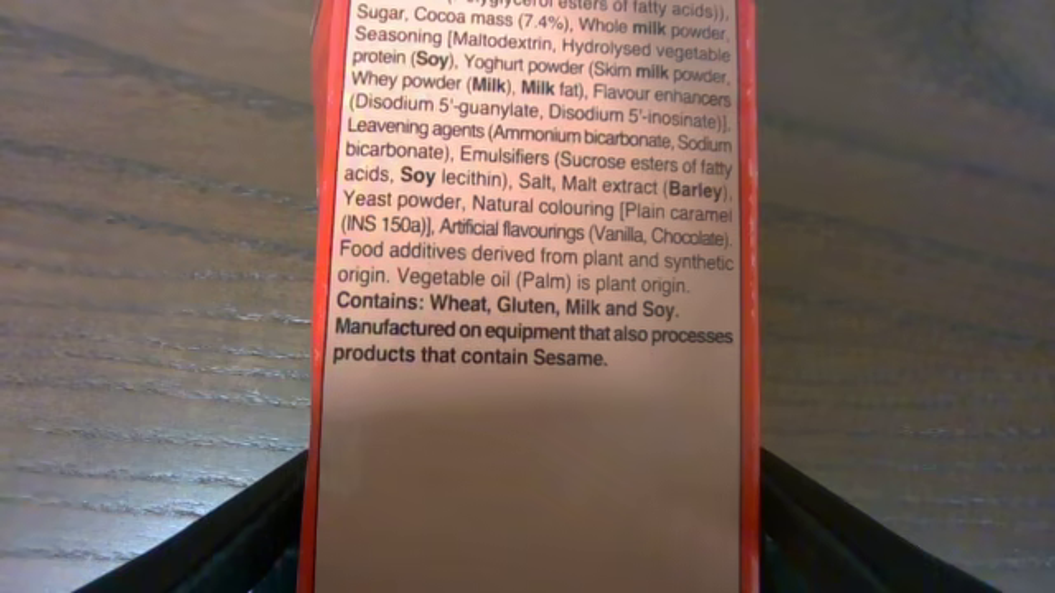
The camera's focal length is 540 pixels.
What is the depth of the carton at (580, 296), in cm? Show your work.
Real size ≈ 6.0 cm
Endpoints: (315, 296), (757, 296)
Size in the image = 757 - 315 = 442 px
Distance from the camera = focal length · real size / size in the image = 540 · 6.0 / 442 = 7.3 cm
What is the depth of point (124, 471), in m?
0.106
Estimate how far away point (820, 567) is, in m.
0.063
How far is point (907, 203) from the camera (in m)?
0.117
